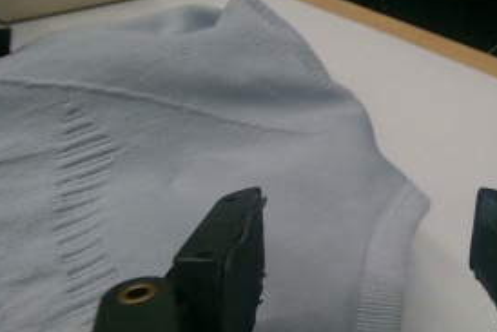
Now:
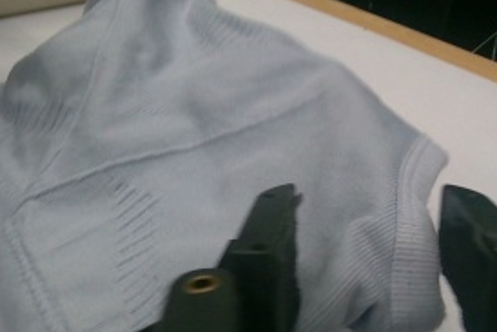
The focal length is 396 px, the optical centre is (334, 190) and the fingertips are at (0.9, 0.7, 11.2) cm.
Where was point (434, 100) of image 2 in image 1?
[450, 103]
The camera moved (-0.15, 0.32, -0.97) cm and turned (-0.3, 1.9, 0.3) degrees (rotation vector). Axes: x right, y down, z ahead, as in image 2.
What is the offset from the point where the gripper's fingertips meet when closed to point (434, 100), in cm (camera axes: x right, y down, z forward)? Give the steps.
Same point in image 1: (450, 103)
Lens distortion: small
Corrected for the turn = (450, 103) rotated by (0.3, -1.9, -0.3) degrees = (436, 101)
Parallax in x = 436 - 434 = 2 px, too small to triangulate
Depth by eye ~ 32.8 cm
Right of the camera = (x - centre x) * depth / focal length = (434 - 334) * 32.8 / 396 = 8.3 cm
Down from the camera = (y - centre y) * depth / focal length = (100 - 190) * 32.8 / 396 = -7.5 cm
From the fingertips = (right, down, depth) - fingertips = (8.3, -7.5, 32.8) - (0.9, 0.7, 11.2) = (7.4, -8.2, 21.6) cm
Is that point where the fingertips would close? no
